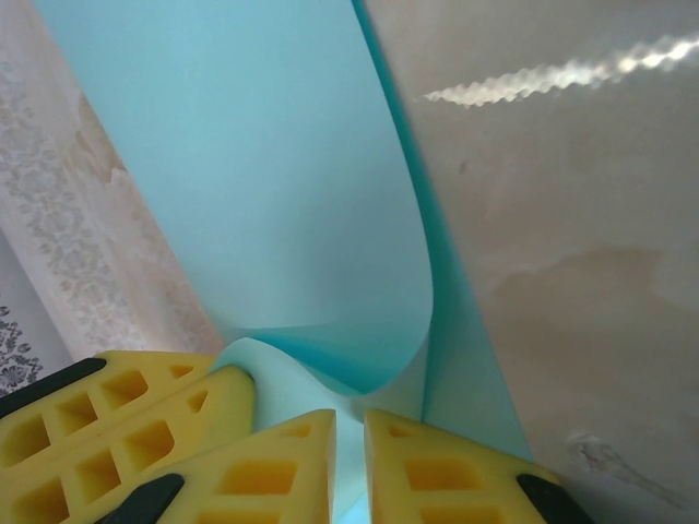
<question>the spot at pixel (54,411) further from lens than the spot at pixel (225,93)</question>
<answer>yes</answer>
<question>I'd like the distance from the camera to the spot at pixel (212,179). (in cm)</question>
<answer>~9.7 centimeters</answer>
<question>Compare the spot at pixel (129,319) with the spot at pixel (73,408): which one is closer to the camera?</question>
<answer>the spot at pixel (73,408)</answer>
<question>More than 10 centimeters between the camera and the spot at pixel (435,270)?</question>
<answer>no</answer>
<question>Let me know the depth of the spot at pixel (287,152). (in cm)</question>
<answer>~7.5 centimeters</answer>
